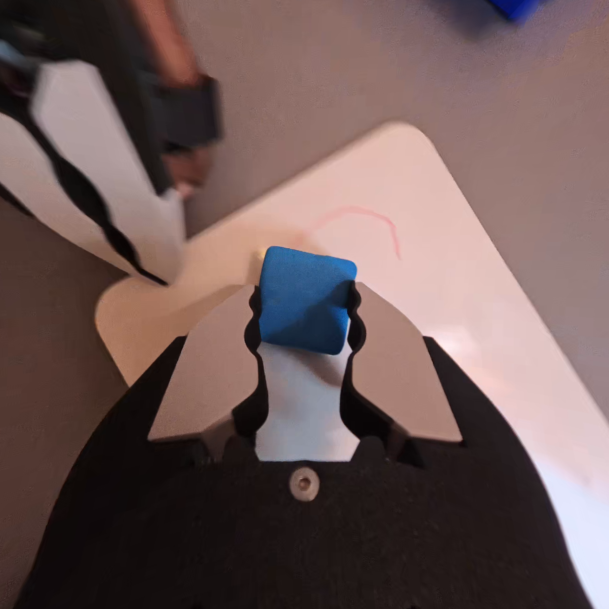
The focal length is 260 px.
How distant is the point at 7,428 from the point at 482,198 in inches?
12.18

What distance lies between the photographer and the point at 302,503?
4.7 cm

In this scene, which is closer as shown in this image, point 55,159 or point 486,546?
point 486,546

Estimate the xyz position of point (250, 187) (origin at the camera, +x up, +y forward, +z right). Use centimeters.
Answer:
(7.2, 15.6, -3.3)

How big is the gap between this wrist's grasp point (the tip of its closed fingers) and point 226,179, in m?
0.084

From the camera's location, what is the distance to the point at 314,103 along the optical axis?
160 millimetres

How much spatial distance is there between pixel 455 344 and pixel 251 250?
0.439ft

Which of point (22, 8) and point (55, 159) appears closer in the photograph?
point (22, 8)

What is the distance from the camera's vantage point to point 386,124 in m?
0.160

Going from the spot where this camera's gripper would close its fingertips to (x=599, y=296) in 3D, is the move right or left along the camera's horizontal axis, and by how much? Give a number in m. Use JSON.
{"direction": "right", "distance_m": 0.180}

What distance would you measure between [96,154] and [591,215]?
26.1cm

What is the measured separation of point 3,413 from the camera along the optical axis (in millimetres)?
145

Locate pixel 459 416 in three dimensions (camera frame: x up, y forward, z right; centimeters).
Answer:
(-2.9, 6.6, 4.0)

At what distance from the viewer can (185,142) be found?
0.107m

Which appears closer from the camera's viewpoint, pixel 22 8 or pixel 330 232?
pixel 22 8

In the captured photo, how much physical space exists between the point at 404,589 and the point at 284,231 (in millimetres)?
147

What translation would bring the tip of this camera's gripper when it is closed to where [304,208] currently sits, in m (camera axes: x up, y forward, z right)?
(0.050, 0.011, 0.000)

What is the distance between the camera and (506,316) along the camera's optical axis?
15.4 centimetres

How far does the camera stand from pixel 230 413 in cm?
6.6

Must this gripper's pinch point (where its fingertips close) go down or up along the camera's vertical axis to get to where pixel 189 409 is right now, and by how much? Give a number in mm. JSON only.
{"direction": "down", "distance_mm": 36}

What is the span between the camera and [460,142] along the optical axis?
0.525ft

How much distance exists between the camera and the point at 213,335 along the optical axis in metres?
0.093

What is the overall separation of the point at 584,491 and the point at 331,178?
0.236 meters

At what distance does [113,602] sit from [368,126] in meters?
0.208

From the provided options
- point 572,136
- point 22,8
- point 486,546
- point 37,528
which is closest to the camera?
point 486,546

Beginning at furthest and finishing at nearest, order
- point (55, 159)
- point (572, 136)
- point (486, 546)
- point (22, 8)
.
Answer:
point (572, 136) → point (55, 159) → point (22, 8) → point (486, 546)

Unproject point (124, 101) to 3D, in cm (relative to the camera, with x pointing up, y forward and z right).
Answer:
(6.3, 8.0, -5.6)
